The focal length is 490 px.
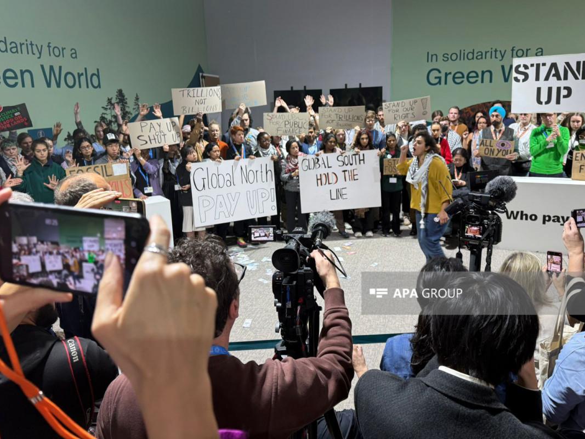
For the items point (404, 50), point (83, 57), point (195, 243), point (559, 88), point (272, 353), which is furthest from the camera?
point (404, 50)

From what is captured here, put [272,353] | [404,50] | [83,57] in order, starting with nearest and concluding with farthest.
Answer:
[272,353] < [83,57] < [404,50]

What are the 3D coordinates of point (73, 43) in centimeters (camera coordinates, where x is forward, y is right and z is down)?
(800, -360, -290)

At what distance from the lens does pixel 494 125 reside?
7784 mm

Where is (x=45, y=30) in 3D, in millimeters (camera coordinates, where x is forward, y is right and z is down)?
(7401, -3761, -2874)

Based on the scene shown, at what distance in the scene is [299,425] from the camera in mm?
1295

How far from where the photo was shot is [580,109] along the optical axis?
18.5 feet

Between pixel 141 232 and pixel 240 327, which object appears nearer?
pixel 141 232

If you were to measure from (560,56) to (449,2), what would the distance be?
659cm

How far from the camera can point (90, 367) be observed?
161cm

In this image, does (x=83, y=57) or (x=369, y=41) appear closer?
(x=83, y=57)

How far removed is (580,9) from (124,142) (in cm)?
994

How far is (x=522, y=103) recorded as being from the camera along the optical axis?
6.01m

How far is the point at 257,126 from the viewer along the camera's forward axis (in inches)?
509

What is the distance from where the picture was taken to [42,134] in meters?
7.32

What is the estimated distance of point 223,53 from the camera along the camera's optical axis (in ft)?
42.8

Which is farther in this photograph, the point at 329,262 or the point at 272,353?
the point at 272,353

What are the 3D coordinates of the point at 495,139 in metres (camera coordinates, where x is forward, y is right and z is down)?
(7.71, 3.22, -1.28)

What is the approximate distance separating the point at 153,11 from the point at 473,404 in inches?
436

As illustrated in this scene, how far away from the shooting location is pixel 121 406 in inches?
48.5

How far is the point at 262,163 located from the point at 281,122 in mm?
720

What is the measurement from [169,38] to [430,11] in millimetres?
6186

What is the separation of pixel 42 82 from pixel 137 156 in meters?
2.11
